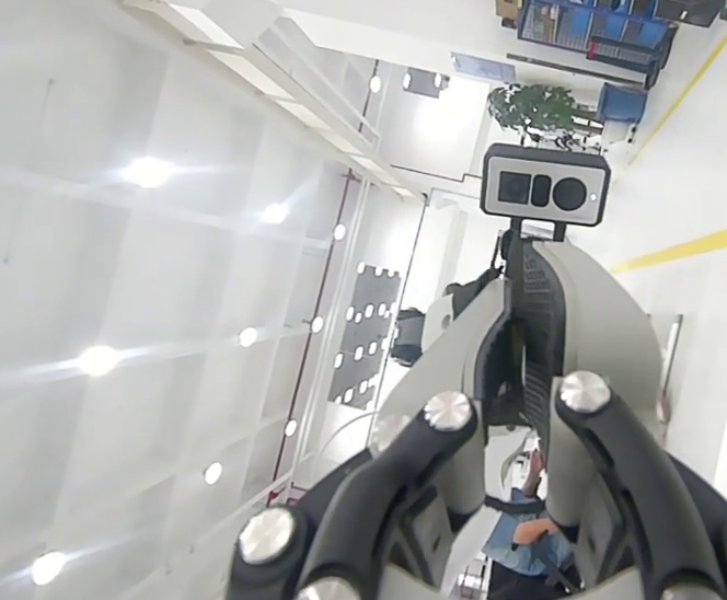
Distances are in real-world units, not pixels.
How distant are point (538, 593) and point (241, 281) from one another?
502.6cm

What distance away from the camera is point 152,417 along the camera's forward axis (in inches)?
231.87

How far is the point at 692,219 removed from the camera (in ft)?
8.17

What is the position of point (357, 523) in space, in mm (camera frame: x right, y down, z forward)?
(0, 32, 75)

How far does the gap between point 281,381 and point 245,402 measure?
685 mm

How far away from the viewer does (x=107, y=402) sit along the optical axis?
544.9cm

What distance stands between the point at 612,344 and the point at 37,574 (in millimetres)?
6225

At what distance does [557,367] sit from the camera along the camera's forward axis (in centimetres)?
9.4

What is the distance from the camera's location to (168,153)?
5.49 metres

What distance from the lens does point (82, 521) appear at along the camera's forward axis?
5.54m

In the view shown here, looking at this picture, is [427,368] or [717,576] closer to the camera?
[717,576]

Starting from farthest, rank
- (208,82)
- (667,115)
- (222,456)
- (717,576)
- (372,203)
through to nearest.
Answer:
(372,203) → (222,456) → (208,82) → (667,115) → (717,576)

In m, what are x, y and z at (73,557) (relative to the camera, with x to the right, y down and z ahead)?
(-2.406, 2.295, 5.526)

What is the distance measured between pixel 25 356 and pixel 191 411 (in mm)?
1795

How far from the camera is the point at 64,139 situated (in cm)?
478.6

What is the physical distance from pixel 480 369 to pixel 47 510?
597.7 centimetres

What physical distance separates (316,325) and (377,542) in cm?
772.6

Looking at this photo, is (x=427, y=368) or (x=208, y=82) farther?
(x=208, y=82)

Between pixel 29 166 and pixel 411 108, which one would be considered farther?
pixel 411 108

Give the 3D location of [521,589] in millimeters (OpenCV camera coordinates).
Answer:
(784, 1434, 2348)

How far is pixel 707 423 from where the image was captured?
5.838ft

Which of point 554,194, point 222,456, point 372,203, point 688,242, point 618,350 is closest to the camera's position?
point 618,350

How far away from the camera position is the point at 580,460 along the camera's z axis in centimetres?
7.9
